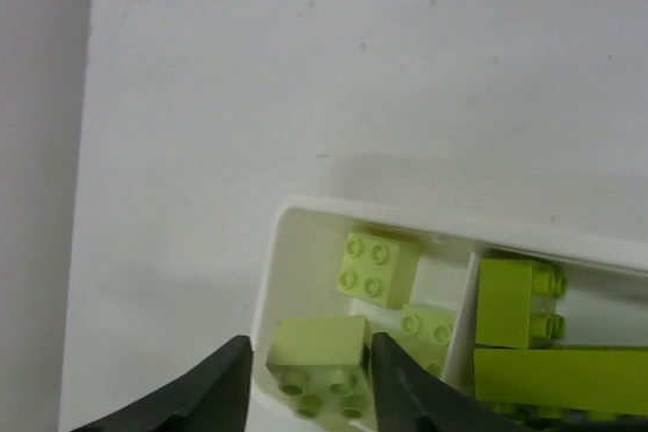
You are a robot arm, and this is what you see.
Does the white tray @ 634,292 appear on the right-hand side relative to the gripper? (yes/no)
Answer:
yes
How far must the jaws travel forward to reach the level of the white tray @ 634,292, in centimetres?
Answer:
about 2.3 centimetres
